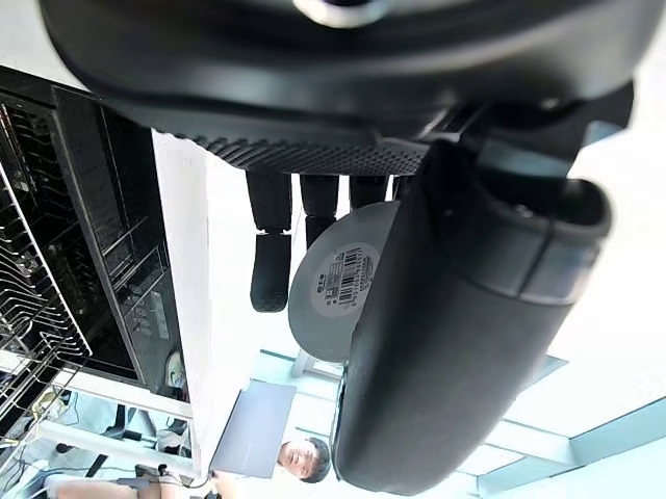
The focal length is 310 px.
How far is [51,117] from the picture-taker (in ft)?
0.879

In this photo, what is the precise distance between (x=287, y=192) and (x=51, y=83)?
27.0 cm

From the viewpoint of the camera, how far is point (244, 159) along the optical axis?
0.302 feet

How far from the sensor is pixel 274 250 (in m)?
0.147

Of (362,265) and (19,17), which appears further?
(19,17)

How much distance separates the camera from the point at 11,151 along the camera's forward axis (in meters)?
0.316

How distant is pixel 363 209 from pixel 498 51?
0.086 m

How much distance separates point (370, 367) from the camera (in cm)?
6.1

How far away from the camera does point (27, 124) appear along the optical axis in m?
0.290

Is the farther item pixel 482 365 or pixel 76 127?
pixel 76 127

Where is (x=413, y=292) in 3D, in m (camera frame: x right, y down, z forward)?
(0.011, 0.004, 0.051)

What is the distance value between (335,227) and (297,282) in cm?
2.7

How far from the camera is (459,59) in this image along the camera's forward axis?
0.039m

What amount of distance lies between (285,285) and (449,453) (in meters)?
0.100

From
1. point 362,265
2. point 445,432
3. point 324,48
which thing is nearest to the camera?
point 324,48

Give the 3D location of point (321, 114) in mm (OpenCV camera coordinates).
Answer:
(-4, -24, 49)

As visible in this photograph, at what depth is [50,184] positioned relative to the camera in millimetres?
347

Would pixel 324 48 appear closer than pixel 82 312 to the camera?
Yes

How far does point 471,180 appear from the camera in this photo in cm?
4.5

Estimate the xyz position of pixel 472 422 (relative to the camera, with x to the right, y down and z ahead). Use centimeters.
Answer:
(2.4, 3.0, 6.1)

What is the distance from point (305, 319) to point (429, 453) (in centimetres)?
6.7

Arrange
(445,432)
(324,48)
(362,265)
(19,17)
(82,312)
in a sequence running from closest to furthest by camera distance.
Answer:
(324,48), (445,432), (362,265), (19,17), (82,312)

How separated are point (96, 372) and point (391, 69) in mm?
822
